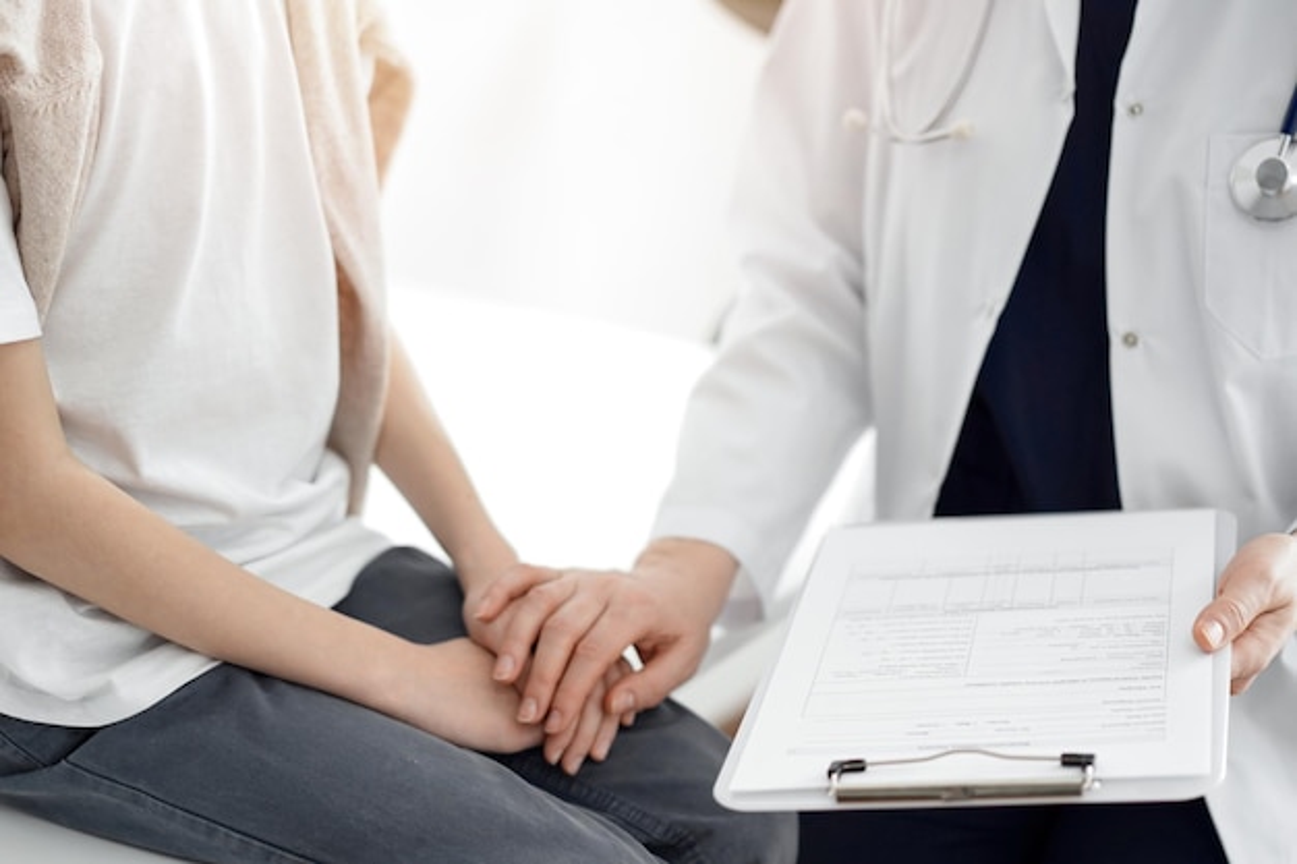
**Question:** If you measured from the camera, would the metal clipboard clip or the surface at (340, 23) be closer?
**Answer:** the metal clipboard clip

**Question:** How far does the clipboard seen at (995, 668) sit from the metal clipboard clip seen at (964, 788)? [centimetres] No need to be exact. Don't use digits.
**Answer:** ten centimetres

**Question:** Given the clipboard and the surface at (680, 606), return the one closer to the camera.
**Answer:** the clipboard

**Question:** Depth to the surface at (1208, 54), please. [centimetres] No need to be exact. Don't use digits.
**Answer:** one hundred forty-three centimetres

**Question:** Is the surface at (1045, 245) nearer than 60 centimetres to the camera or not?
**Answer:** no

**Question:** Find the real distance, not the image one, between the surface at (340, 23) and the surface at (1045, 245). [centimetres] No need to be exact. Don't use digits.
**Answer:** forty centimetres

